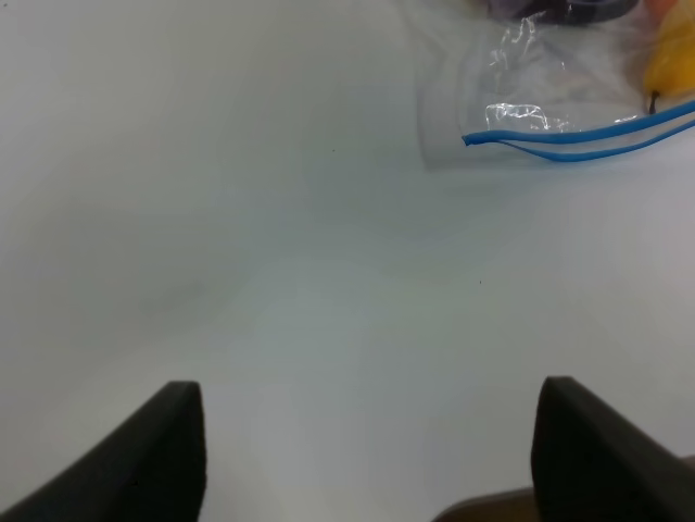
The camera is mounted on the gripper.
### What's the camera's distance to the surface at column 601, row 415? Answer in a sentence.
The surface at column 601, row 415 sits about 0.11 meters away.

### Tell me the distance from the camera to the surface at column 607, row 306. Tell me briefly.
Roughly 0.42 meters from the viewpoint.

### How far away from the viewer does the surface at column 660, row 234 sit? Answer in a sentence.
The depth is 0.45 meters.

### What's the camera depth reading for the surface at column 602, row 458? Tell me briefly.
0.10 meters.

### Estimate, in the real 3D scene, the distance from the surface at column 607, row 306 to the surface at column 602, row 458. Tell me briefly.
approx 0.35 meters

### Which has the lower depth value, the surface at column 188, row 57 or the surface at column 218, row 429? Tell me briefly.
The surface at column 218, row 429.

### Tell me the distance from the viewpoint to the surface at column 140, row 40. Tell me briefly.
Roughly 0.52 meters from the viewpoint.

